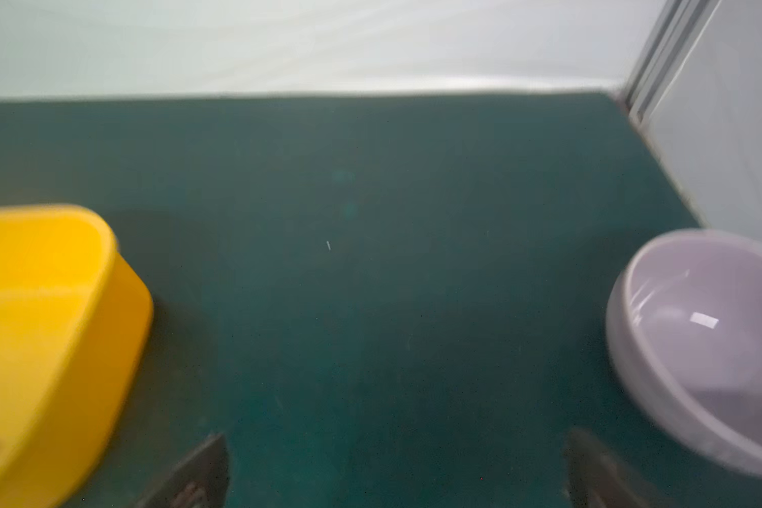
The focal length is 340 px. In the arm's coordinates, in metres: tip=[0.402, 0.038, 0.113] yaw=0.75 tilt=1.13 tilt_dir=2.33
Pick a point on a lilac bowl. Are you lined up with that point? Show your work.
Lilac bowl: at (736, 340)
Where the gripper would land if it went straight down: (388, 503)
Error right in the image ≈ 0.224 m
Error up in the image ≈ 0.082 m
Image right, in the arm's axes = (cos(yaw), sin(yaw)) = (cos(0.75), sin(0.75)) = (0.732, 0.682)
Image up, in the arm's axes = (-sin(yaw), cos(yaw)) = (-0.682, 0.732)
Move = error right × image right + error up × image up = 0.224 × (0.732, 0.682) + 0.082 × (-0.682, 0.732) = (0.108, 0.213) m
Goal = tip + move = (0.402, 0.038) + (0.108, 0.213) = (0.510, 0.251) m
Length of the move = √(0.108² + 0.213²) = 0.239 m
Lined up (within 0.02 m)? 0.239 ≥ 0.02, so no
